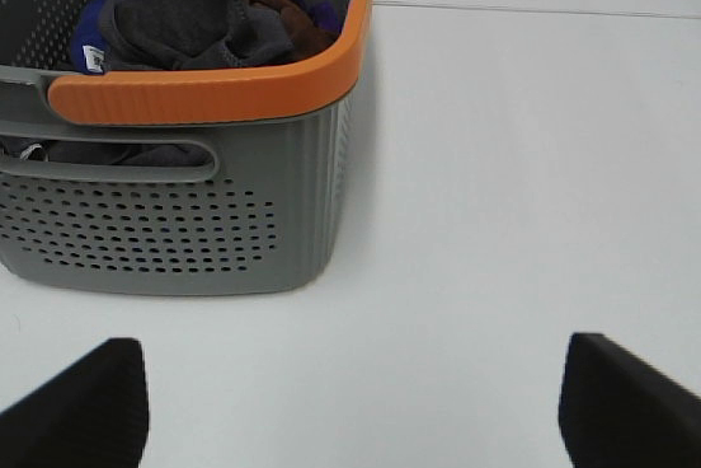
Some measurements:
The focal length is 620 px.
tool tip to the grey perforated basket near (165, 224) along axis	23.8 centimeters
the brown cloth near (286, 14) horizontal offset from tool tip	Left by 4.9 centimeters
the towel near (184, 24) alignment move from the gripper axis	Left by 11.9 centimeters, then up by 3.9 centimeters
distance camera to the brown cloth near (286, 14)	51.7 centimeters
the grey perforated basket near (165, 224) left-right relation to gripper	Left
